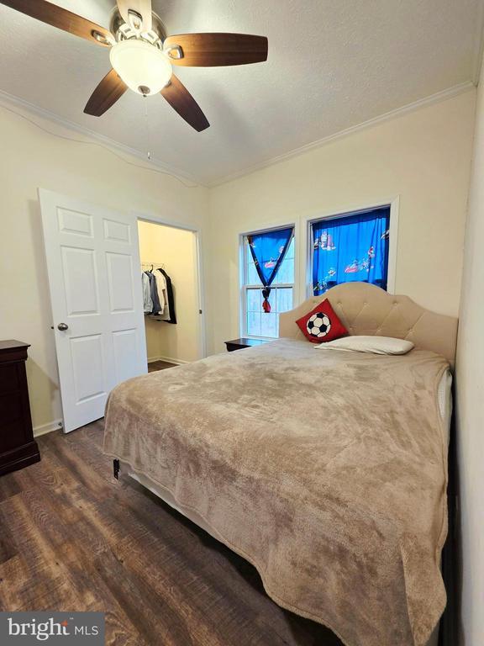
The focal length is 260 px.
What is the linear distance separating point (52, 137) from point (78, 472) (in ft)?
9.41

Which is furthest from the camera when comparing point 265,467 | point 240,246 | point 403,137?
point 240,246

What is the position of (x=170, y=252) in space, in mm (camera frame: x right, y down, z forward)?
(-1225, -1197, 4395)

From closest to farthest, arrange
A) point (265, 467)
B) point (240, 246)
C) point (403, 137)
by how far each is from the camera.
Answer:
point (265, 467) → point (403, 137) → point (240, 246)

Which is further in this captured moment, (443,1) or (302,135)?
(302,135)

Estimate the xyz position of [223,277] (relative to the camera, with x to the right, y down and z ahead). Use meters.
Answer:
(-0.27, -0.68, 3.88)

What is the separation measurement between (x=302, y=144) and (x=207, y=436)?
3096mm

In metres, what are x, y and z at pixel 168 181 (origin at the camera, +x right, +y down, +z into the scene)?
(-0.95, -1.82, 3.32)

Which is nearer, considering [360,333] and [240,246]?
[360,333]

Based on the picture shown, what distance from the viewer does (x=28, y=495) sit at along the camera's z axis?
1.63 metres

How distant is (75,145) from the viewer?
2.50 metres

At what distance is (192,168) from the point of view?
3307mm

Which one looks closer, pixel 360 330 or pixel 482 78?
pixel 482 78

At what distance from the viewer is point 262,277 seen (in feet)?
11.5

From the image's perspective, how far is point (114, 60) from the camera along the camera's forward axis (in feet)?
4.58

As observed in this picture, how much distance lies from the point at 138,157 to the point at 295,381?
3070 mm

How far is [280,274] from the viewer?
3369 millimetres

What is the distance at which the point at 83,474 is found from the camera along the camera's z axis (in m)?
1.83

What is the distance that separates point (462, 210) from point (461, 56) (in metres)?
1.02

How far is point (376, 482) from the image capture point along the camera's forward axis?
28.2 inches

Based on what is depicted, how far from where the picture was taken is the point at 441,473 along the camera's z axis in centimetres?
77

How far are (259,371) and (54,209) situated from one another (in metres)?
2.27

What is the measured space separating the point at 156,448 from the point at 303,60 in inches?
103
